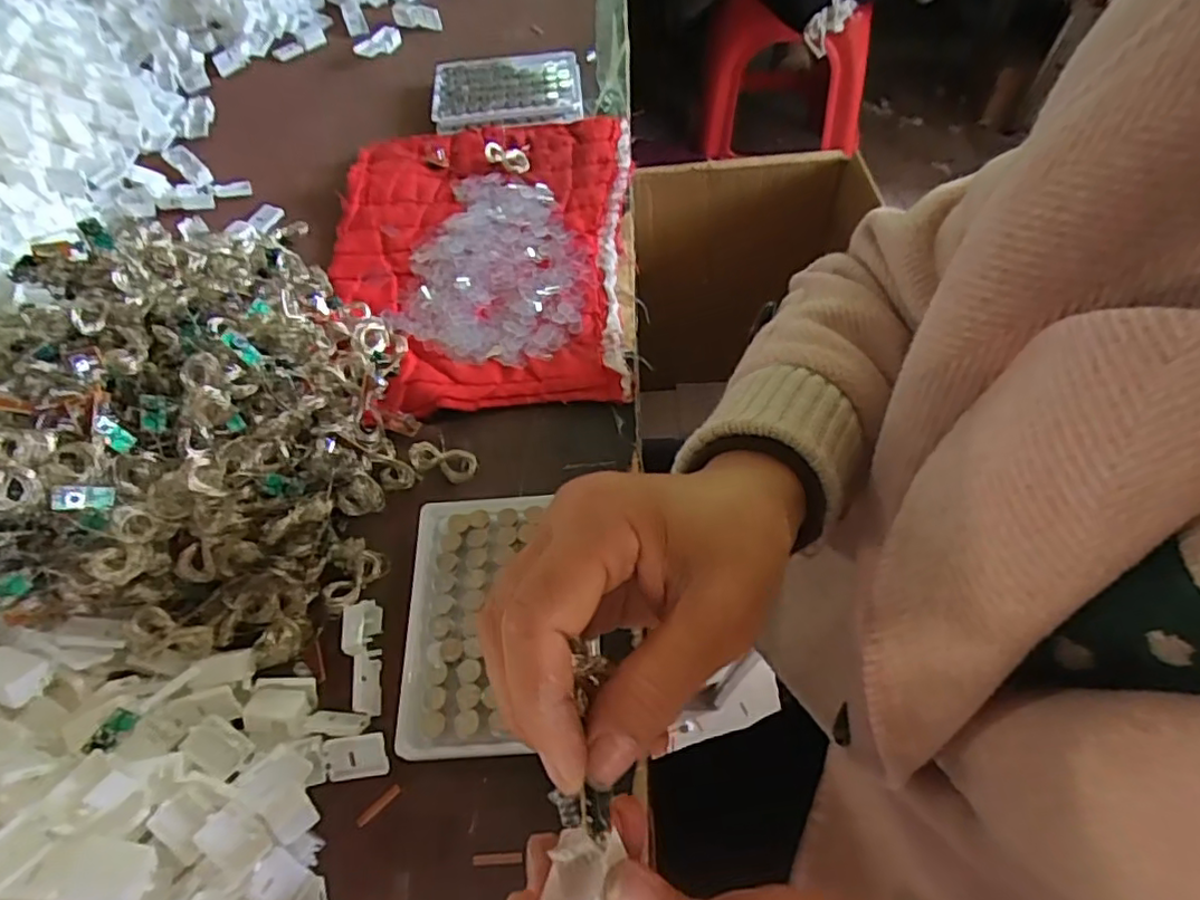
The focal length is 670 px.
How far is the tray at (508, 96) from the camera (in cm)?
61.2
